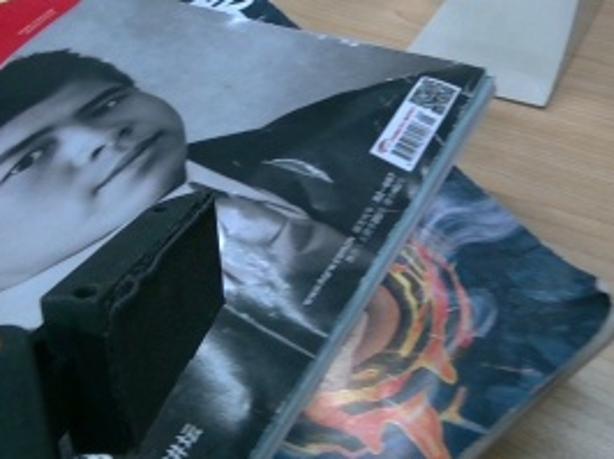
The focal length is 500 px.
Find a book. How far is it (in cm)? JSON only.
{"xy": [488, 319], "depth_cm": 12.8}
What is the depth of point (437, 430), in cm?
11.2
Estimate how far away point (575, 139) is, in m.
0.223
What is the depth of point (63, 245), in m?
0.158
